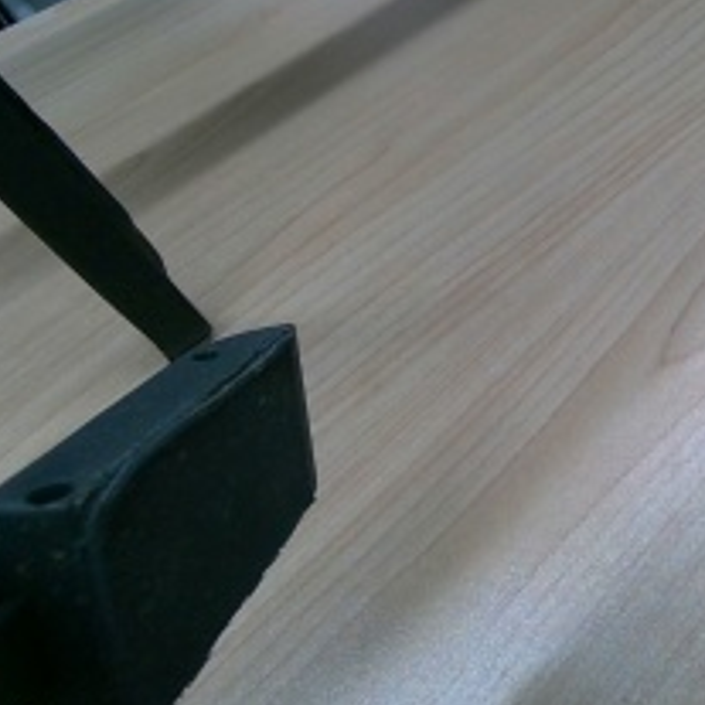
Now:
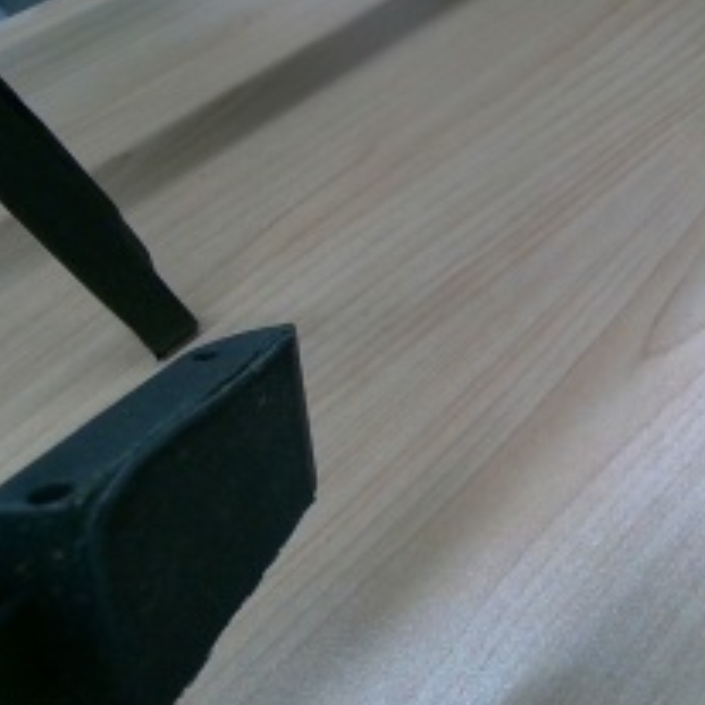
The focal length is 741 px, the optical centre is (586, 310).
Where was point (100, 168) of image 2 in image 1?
[114, 170]
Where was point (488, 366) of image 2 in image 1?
[502, 373]
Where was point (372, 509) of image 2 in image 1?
[384, 521]
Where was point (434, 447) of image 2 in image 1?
[446, 457]
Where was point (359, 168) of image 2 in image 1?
[373, 167]
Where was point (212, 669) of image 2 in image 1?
[222, 684]
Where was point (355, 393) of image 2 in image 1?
[368, 400]
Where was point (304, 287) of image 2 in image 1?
[317, 291]
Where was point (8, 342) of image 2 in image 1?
[25, 345]
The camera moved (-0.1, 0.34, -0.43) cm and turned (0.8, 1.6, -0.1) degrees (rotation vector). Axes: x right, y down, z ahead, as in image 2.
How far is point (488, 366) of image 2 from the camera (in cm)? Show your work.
Match in image 1: (502, 373)
Lens distortion: small
Corrected for the turn = (502, 373) rotated by (-0.8, -1.6, 0.1) degrees = (481, 384)
Shift in y = 384 - 366 = 18 px
Pixels from centre = 384 - 310 = 74 px
Depth = (focal length * move down - pixels from centre * move ahead) / shift = (741 * 0.34 - 74 * (-0.43)) / 18 = (251.94 - (-31.82)) / 18 = 283.76 / 18 = 15.8 cm
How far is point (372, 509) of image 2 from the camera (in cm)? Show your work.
Match in image 1: (384, 521)
Lens distortion: small
Corrected for the turn = (384, 521) rotated by (-0.8, -1.6, 0.1) degrees = (360, 534)
Shift in y = 534 - 509 = 25 px
Pixels from centre = 534 - 310 = 224 px
Depth = (focal length * move down - pixels from centre * move ahead) / shift = (741 * 0.34 - 224 * (-0.43)) / 25 = (251.94 - (-96.32)) / 25 = 348.26 / 25 = 13.9 cm
